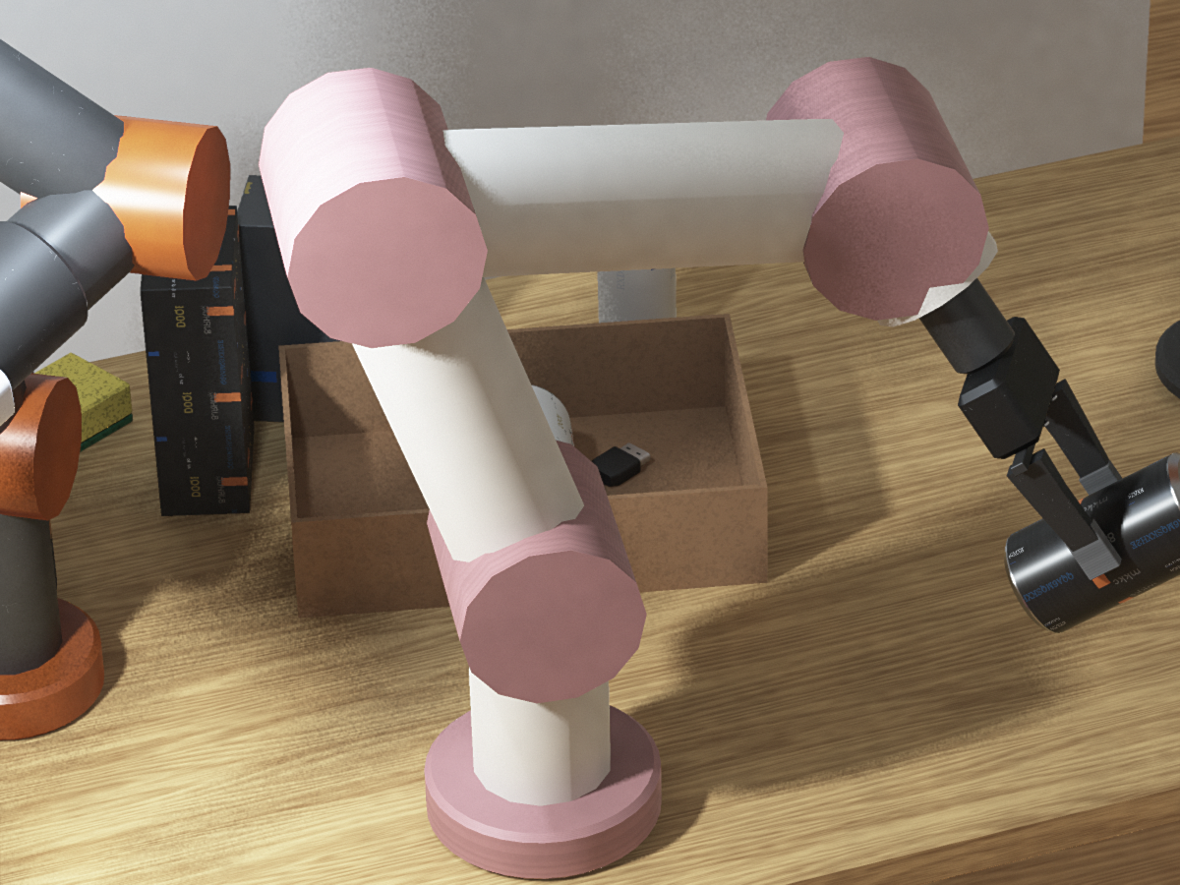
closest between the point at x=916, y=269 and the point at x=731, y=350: The point at x=916, y=269.
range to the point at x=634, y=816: 2.70m.
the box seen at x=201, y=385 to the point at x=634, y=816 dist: 0.45m.
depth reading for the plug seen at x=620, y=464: 3.01m.
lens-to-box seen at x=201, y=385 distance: 2.94m.
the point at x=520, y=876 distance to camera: 2.69m.
